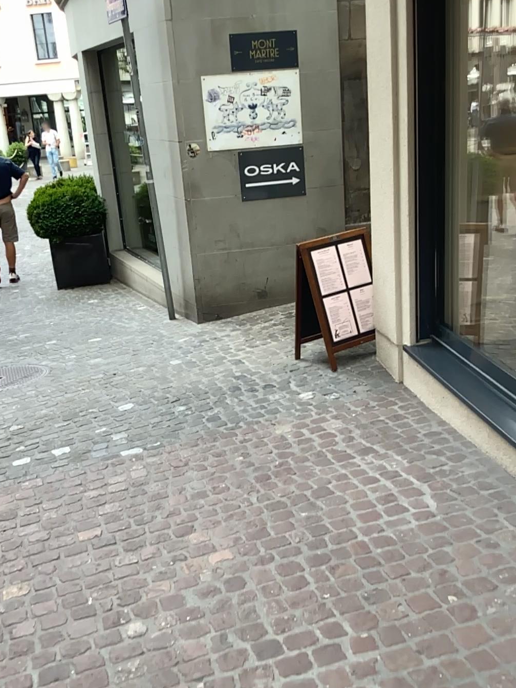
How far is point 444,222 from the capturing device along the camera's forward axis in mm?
4500

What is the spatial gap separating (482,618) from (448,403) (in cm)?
173

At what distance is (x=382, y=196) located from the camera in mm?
4595

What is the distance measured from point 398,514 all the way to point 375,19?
264 centimetres

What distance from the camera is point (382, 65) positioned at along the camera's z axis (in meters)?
4.37

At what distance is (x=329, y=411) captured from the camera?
4.63 metres

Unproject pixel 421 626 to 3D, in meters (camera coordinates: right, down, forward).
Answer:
(0.51, 0.88, 2.51)

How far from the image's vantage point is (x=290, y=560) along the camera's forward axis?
302cm

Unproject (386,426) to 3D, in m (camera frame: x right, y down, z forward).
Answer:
(0.68, 0.44, 4.27)

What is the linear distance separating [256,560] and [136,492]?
98 centimetres

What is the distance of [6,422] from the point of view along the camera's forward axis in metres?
5.00

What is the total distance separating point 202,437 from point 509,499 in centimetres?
177

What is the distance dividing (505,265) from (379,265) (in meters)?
0.72

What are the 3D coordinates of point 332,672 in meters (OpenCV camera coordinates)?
(0.22, 0.96, 2.35)

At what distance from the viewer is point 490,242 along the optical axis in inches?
177

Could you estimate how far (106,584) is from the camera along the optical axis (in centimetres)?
303

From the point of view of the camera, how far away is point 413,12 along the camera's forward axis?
4194 mm
